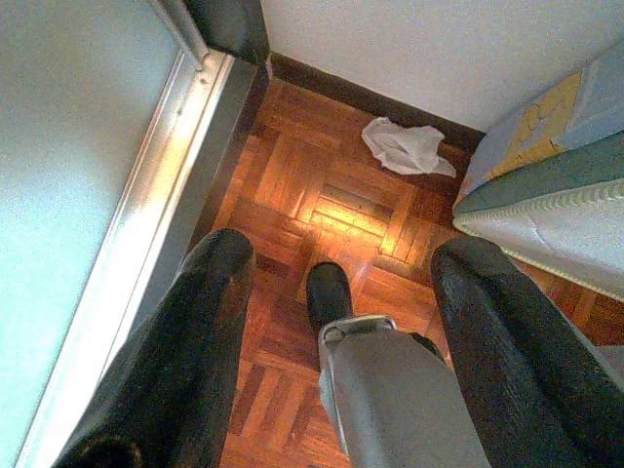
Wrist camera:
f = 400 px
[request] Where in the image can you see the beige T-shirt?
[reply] I can't see the beige T-shirt here.
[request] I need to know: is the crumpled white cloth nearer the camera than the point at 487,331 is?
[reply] No.
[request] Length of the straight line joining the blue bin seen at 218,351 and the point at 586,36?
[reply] This image doesn't seem to have a blue bin in it.
